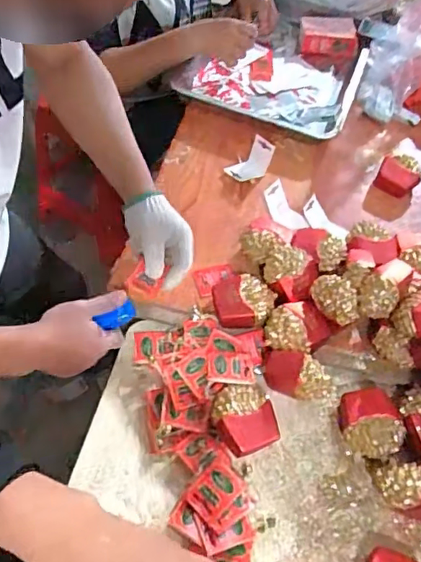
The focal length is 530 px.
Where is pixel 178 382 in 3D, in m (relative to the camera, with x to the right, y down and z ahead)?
(-0.040, 0.125, 0.677)

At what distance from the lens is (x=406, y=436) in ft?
2.16

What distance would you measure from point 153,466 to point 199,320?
19.0cm

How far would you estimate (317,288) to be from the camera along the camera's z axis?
2.393 ft

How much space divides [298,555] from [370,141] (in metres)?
0.74

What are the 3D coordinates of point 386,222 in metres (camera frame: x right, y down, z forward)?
(0.291, -0.097, 0.881)

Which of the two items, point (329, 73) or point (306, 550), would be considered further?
point (329, 73)

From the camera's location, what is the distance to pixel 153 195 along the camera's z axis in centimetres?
70.7

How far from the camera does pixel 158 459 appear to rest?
648 mm

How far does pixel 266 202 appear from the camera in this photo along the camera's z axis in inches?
33.41

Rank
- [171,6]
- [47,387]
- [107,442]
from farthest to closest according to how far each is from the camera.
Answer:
1. [47,387]
2. [171,6]
3. [107,442]

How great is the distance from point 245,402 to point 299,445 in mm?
91

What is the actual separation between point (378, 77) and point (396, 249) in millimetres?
454

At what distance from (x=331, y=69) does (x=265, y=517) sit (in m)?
0.91

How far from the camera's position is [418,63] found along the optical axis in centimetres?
102.2

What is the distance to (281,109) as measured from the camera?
3.384 feet

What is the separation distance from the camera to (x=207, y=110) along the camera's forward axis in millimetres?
998

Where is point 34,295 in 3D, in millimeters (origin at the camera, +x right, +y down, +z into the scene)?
(-353, 28, 1082)

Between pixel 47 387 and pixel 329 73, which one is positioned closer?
pixel 329 73

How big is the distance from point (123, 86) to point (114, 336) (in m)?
0.60

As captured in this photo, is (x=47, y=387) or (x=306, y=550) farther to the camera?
(x=47, y=387)

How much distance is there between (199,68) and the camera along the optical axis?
1.05 metres

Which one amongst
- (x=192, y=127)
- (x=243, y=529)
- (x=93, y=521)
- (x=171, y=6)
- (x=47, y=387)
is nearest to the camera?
(x=93, y=521)
